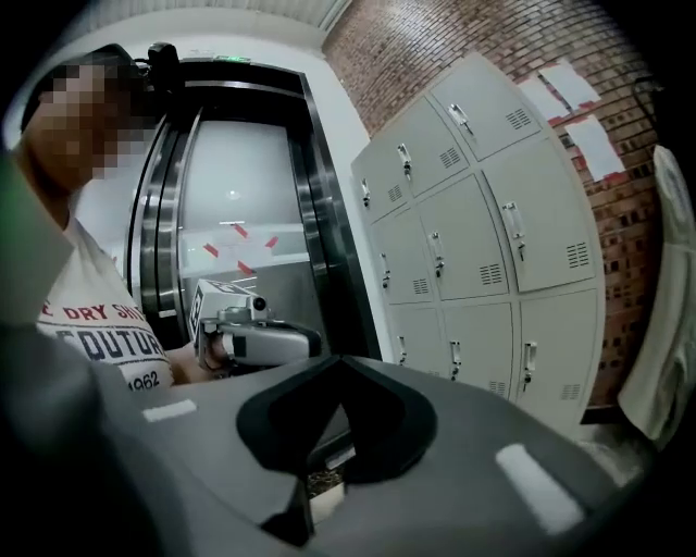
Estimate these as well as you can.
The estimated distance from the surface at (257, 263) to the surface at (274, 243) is 15.2 cm.
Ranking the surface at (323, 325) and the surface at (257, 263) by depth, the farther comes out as the surface at (323, 325).
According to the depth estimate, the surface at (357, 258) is 85.9 cm from the camera.
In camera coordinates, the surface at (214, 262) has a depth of 67.2 cm.
